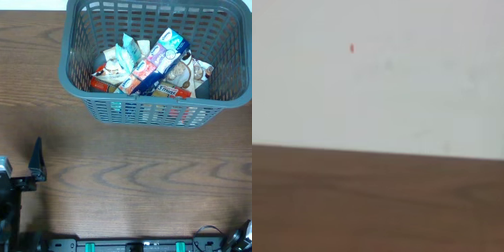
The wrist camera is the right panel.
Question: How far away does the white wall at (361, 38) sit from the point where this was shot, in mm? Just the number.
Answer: 642

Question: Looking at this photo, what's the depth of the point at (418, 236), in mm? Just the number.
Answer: 505

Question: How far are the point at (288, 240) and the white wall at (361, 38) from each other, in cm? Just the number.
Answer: 29.5

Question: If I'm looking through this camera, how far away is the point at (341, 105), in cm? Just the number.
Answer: 69.2

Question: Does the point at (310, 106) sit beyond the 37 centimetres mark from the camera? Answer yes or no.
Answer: yes

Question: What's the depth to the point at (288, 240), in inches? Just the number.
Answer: 20.5

